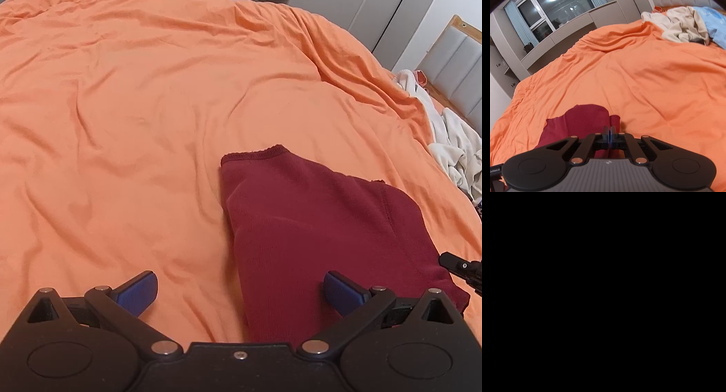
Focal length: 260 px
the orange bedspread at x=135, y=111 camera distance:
32 cm
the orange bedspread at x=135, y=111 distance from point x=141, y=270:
23 cm
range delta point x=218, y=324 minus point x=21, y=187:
-3 cm
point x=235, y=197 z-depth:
23 cm
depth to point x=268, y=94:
47 cm
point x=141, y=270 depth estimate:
19 cm
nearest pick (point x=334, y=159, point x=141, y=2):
Point x=334, y=159
